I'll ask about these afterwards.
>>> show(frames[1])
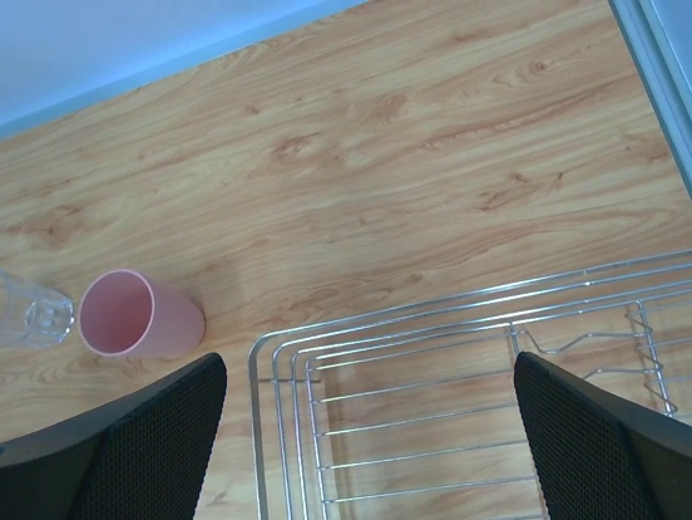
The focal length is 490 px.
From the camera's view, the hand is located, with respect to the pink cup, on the right.
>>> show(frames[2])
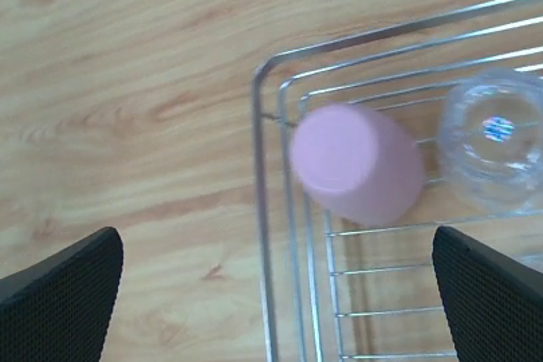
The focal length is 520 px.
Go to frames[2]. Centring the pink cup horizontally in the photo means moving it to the left.
